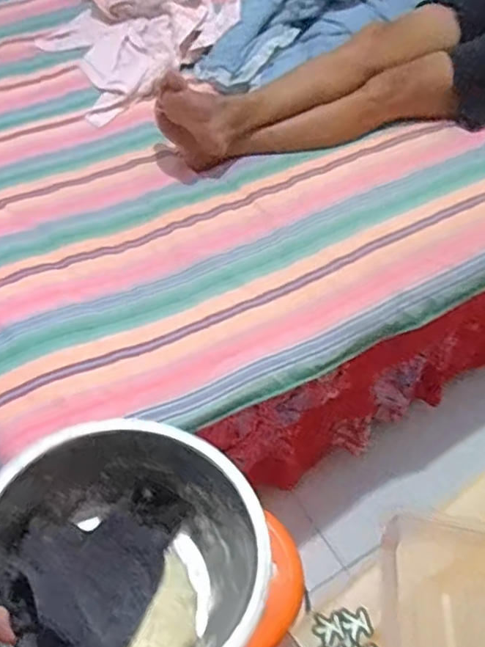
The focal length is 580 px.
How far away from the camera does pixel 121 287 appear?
1127 millimetres

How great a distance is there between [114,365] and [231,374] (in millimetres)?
204

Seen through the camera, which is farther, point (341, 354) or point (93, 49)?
point (93, 49)

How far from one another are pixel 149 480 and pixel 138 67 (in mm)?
1260

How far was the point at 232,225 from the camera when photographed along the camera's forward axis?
1.21 m

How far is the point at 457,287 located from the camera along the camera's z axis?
114.2 centimetres

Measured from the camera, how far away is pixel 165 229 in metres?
1.22

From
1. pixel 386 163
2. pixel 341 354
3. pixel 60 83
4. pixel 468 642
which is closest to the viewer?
pixel 468 642

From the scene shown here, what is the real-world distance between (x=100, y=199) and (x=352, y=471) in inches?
33.14

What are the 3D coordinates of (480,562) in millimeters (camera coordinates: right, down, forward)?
(238, 239, 583)

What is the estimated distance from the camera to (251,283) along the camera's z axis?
1125 millimetres

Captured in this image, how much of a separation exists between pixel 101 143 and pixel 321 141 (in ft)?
1.75

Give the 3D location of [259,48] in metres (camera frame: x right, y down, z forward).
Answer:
(0.043, -0.695, 1.494)

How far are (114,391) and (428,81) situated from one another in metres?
1.00

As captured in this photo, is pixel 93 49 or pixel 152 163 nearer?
pixel 152 163

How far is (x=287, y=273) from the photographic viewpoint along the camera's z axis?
1.14 meters

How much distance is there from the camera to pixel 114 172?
1.35 metres

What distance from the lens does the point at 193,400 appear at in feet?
3.24

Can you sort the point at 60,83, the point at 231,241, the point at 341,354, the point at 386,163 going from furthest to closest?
the point at 60,83 > the point at 386,163 > the point at 231,241 > the point at 341,354

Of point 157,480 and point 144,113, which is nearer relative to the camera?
point 157,480

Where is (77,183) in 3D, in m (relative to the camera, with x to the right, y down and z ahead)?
(-0.378, -0.319, 1.322)

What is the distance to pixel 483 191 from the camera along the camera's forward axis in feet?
4.20

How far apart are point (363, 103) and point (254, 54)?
335 mm
